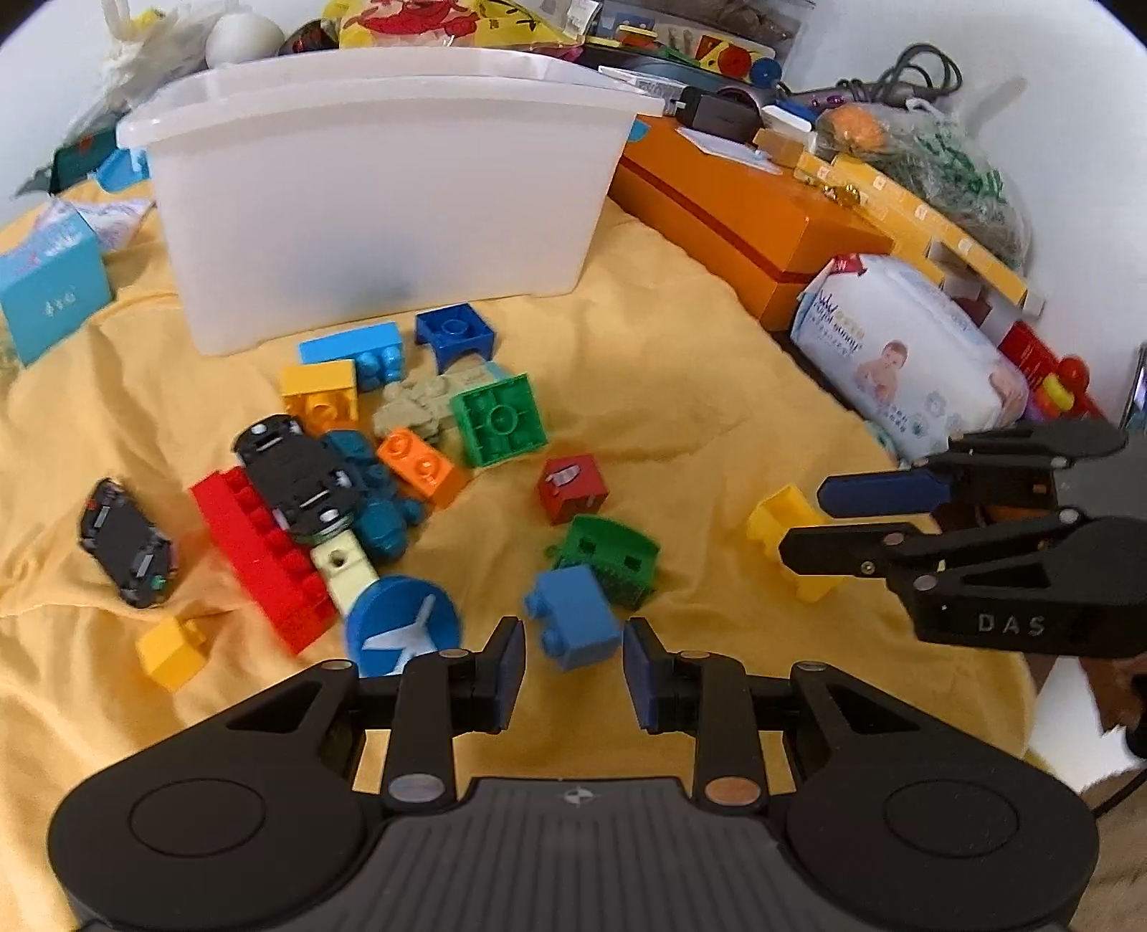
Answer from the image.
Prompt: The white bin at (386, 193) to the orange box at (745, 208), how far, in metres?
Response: 0.250 metres

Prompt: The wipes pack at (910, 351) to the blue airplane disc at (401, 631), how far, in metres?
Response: 0.321 metres

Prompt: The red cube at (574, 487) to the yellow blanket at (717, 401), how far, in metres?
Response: 0.114 metres

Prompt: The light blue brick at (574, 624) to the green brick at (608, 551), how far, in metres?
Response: 0.039 metres

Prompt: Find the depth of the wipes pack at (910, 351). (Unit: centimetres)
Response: 27.7 centimetres

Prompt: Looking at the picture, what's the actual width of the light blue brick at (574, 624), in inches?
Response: 0.9 inches

